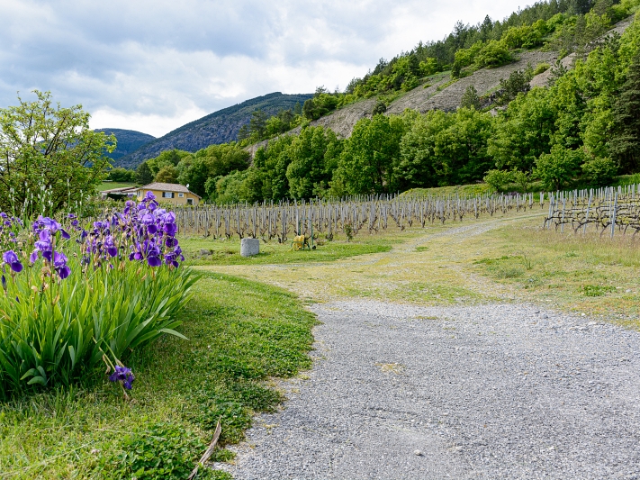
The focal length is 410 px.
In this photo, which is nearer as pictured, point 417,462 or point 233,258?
point 417,462

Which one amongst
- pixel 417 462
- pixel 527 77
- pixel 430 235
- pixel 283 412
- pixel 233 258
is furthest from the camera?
pixel 527 77

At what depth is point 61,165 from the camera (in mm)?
10518

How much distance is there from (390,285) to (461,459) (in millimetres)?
7176

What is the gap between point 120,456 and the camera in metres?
2.25

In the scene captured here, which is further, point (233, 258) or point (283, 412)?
point (233, 258)

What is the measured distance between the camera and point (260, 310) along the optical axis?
233 inches

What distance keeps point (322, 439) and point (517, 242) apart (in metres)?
15.3

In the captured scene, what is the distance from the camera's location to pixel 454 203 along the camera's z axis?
110 ft

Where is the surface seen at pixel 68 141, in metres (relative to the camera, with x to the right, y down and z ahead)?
(-6.93, -2.70, 11.18)

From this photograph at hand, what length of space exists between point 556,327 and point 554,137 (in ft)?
171

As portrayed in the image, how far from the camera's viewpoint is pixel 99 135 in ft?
37.5

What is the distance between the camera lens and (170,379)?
3.31 meters

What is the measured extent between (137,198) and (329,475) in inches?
137

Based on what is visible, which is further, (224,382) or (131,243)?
(131,243)

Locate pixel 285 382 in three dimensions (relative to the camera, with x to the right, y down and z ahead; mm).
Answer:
(-314, 1298, 3747)

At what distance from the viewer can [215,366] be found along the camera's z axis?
12.0 feet

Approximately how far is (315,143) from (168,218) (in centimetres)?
6651

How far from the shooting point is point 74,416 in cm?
258

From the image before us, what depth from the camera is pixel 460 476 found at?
250 centimetres

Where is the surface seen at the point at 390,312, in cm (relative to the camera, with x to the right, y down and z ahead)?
(122, 125, 719)

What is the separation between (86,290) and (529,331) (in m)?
5.57

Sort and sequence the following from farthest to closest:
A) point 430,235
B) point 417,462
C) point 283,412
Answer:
point 430,235 > point 283,412 > point 417,462
